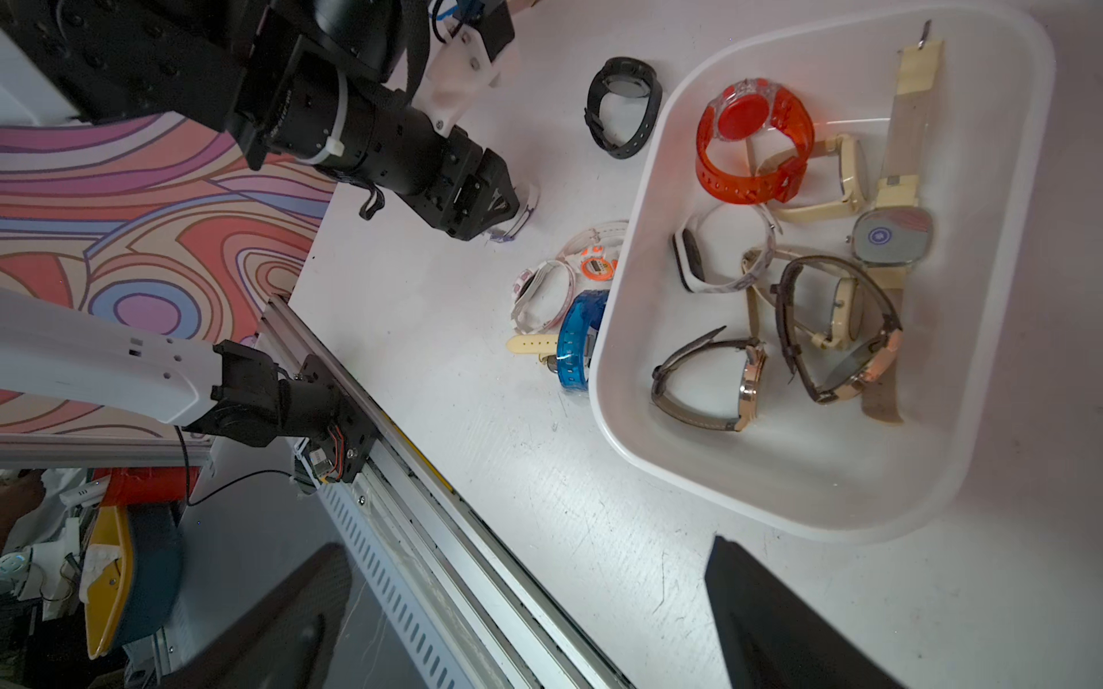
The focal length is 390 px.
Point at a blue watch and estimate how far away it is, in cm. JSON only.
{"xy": [587, 307], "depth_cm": 27.1}
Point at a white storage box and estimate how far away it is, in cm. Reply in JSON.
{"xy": [836, 477], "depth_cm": 21.6}
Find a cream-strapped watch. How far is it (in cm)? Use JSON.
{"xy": [844, 147], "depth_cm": 22.6}
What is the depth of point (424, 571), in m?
0.361
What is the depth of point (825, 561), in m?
0.213
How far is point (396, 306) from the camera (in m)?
0.475
